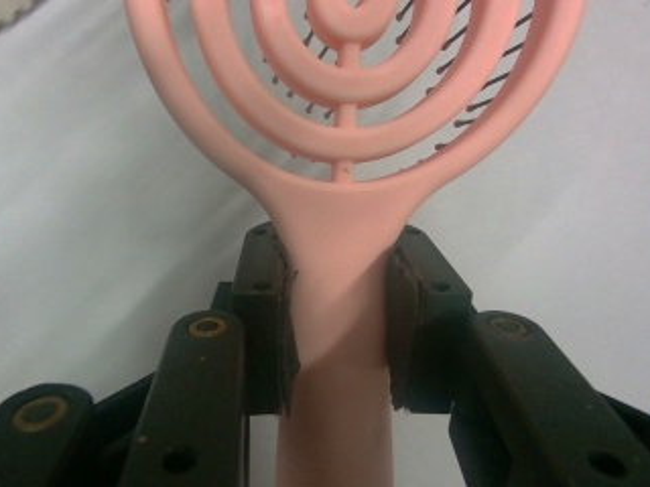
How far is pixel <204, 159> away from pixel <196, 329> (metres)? 0.096
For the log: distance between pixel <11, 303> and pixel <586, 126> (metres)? 0.208
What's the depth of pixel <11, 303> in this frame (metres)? 0.137
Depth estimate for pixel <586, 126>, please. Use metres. 0.165
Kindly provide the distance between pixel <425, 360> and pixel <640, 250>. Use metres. 0.127
